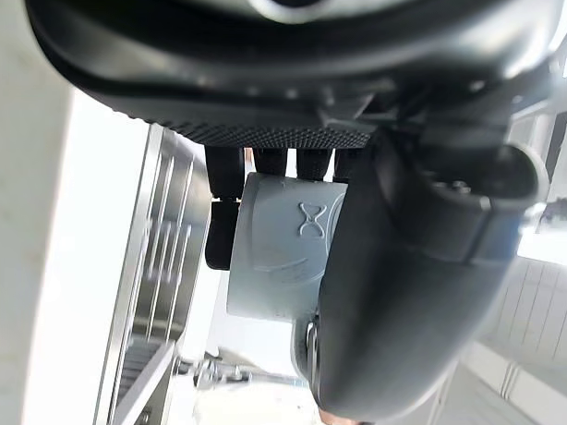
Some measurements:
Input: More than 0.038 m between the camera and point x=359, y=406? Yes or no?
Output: Yes
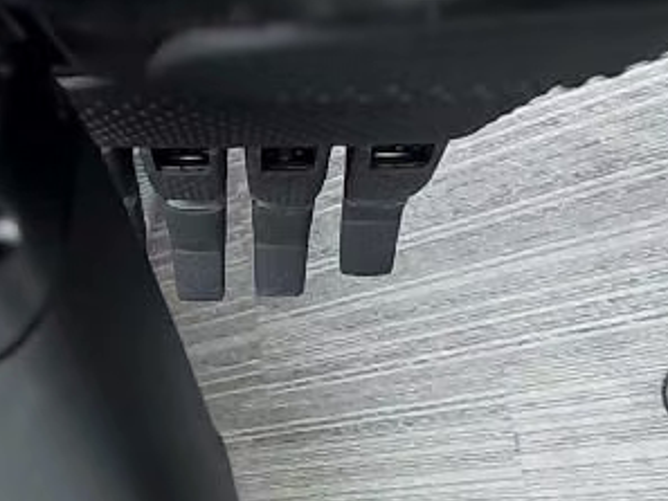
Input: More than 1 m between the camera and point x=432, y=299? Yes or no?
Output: No
